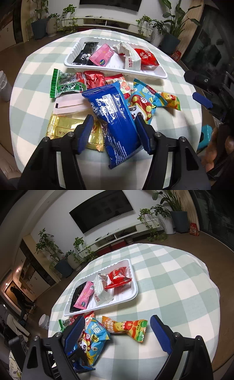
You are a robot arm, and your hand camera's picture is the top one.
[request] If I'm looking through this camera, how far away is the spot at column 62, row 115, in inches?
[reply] About 5.3in from the camera.
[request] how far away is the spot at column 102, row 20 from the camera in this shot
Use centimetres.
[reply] About 153.9cm.
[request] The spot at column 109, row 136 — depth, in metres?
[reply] About 0.099m.
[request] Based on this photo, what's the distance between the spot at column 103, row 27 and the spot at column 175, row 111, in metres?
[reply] Around 2.120m.
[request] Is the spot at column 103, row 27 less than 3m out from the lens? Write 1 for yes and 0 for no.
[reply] 1
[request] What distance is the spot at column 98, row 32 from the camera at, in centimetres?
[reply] Somewhere near 42.1cm.
